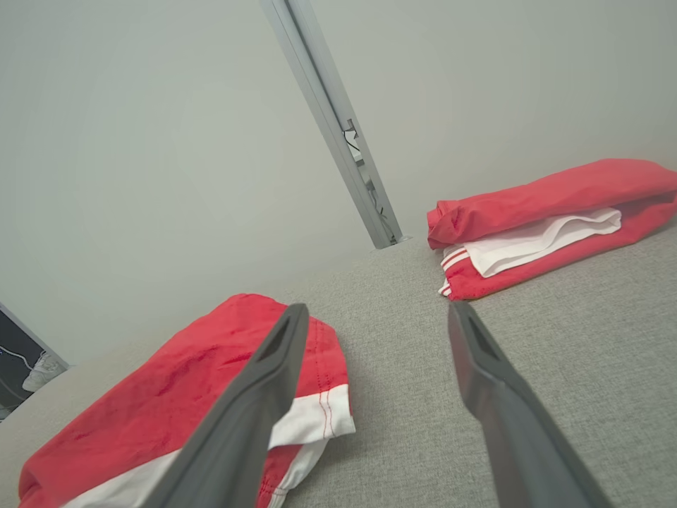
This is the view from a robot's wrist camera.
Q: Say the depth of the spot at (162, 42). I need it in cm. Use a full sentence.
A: The distance from the camera to the spot at (162, 42) is 67.0 centimeters.
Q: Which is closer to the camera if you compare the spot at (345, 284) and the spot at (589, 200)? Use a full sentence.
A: Between the spot at (345, 284) and the spot at (589, 200), the one that comes first in depth is the spot at (589, 200).
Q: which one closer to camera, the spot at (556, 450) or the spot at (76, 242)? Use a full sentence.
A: In this photo, of the spot at (556, 450) and the spot at (76, 242), the one closer to the camera is the spot at (556, 450).
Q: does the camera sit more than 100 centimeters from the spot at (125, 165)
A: No.
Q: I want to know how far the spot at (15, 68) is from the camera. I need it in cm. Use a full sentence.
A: The camera sees the spot at (15, 68) at a depth of 71.7 centimeters.
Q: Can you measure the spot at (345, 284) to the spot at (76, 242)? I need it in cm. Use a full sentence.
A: The spot at (345, 284) and the spot at (76, 242) are 76.8 centimeters apart.
